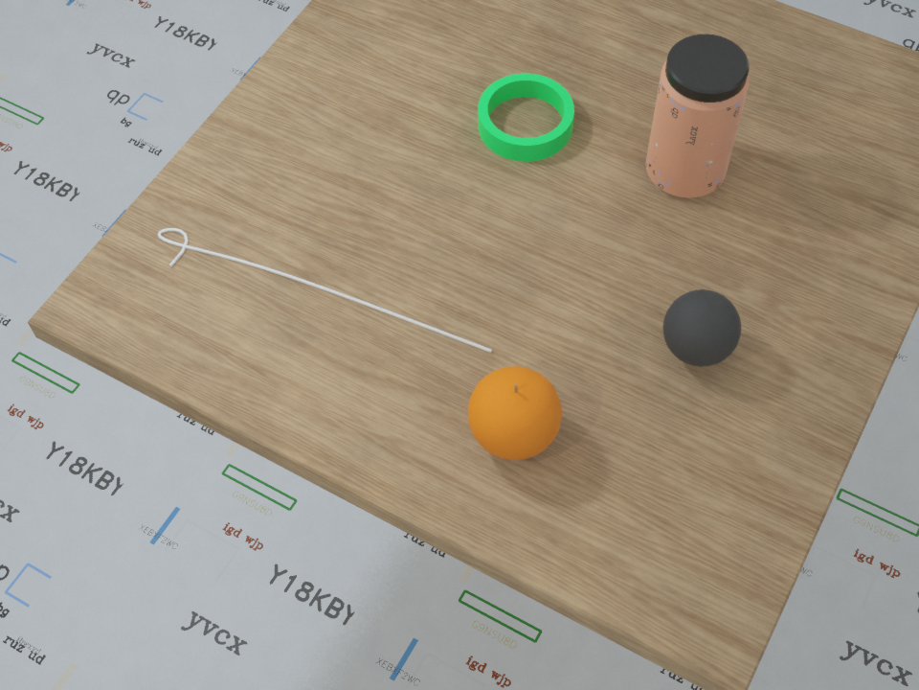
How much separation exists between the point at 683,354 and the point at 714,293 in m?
0.058

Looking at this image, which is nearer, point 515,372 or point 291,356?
point 515,372

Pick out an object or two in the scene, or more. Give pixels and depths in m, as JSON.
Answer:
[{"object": "jar", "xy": [697, 115], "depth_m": 1.098}, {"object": "ball", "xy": [702, 328], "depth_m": 1.051}]

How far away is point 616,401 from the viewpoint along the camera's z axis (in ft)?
3.561

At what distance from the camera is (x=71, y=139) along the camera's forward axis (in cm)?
216.2

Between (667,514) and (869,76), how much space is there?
0.545 metres

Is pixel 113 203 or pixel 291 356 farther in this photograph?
pixel 113 203

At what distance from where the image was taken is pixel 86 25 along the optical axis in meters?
2.308

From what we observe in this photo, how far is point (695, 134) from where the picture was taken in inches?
44.06

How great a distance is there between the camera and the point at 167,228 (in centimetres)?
118.8

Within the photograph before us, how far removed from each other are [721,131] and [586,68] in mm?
223

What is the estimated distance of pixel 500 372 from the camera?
3.370 feet

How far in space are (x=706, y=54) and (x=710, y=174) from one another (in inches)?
4.75

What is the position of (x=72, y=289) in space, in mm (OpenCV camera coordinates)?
(-358, -51, 1156)

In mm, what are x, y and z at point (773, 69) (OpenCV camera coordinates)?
(324, -283, 1288)

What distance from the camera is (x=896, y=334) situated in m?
1.117

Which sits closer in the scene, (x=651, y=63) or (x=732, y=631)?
(x=732, y=631)

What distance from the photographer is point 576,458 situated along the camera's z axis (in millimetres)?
1057
